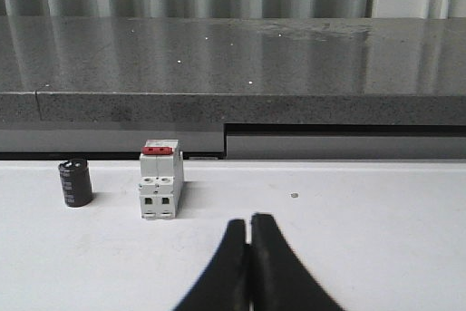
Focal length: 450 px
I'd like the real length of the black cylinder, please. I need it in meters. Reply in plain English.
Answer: The maximum extent of the black cylinder is roughly 0.053 m.
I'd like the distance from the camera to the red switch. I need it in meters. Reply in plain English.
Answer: Looking through the camera, the red switch is about 0.462 m away.
